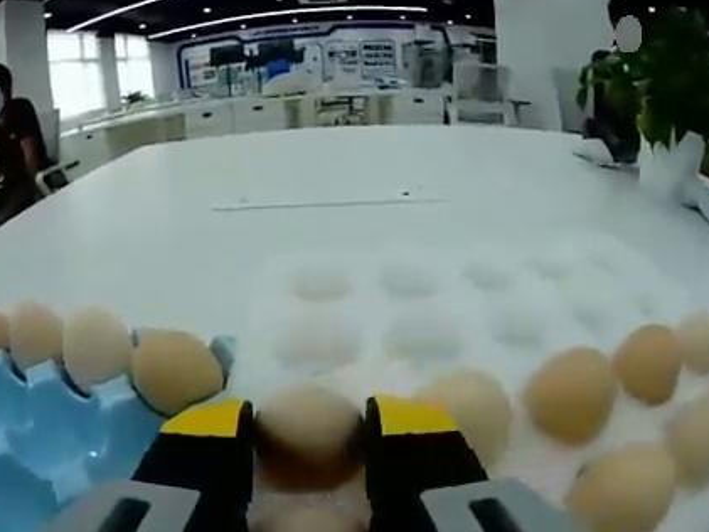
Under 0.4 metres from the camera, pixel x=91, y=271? Yes
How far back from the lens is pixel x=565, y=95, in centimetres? About 123.1 centimetres
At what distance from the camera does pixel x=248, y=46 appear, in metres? About 4.638 metres
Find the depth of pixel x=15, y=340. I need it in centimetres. About 12.2 centimetres
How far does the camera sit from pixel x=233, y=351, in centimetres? About 15.6 centimetres
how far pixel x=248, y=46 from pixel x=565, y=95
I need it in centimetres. About 506.0 centimetres
